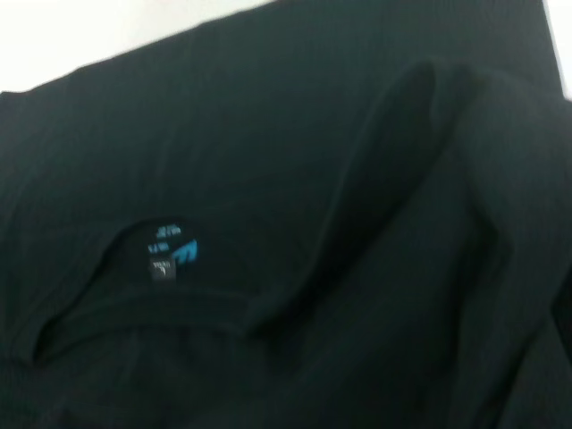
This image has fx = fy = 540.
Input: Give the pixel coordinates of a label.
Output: (x=172, y=252)
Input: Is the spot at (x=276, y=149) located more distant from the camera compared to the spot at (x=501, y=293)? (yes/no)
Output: yes
